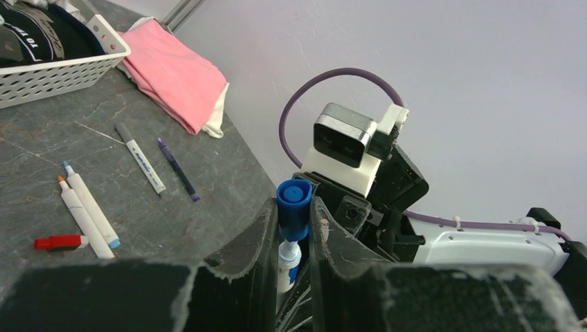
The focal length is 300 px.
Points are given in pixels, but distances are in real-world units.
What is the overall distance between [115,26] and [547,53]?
839 millimetres

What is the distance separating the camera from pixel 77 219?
307 millimetres

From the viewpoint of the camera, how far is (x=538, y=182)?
0.623 metres

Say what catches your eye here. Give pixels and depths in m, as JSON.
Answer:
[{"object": "blue pen cap", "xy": [295, 202], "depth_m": 0.133}, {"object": "grey-ended pen", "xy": [140, 158], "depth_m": 0.421}, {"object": "thin purple pen", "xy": [178, 169], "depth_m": 0.477}, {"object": "pink cloth", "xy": [176, 72], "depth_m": 0.587}, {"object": "red cap", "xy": [53, 243], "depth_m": 0.272}, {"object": "white basket", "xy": [66, 69], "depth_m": 0.326}]

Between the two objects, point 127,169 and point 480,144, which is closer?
point 127,169

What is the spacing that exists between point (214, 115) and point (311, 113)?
0.232 metres

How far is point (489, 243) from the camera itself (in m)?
0.345

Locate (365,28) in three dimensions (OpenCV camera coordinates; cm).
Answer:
(15.1, -31.2, 67.1)

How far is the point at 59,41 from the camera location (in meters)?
0.331

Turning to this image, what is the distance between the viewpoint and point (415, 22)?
25.20 inches

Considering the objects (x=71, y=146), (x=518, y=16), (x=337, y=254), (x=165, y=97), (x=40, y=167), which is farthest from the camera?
(x=518, y=16)

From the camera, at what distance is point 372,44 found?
672 millimetres

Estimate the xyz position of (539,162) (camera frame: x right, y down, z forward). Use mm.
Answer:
(502, -10, 616)

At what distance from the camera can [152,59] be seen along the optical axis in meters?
0.541

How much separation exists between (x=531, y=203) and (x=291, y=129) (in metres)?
0.558

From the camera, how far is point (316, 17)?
69.6 cm

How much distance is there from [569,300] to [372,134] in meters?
0.341

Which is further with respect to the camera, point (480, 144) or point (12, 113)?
point (480, 144)
